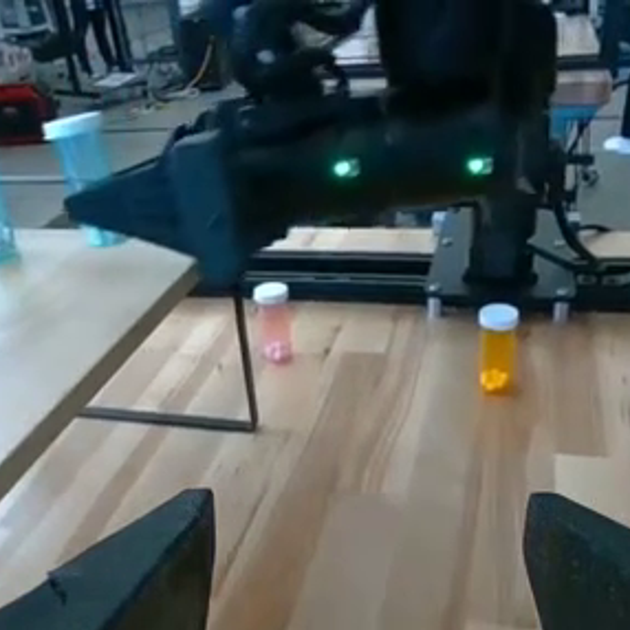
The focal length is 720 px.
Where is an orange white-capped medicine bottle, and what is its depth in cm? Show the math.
Location: (498, 318)
Endpoints: (498, 305), (498, 393)
Span in the image = 393 − 305 = 88 px
Actual span ≈ 6.4 cm
Depth = focal length × actual span ÷ span in the image = 720 × 6.4 ÷ 88 = 52.4 cm
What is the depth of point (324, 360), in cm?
58.6
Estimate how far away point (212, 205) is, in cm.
24.5
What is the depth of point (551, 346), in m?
0.570
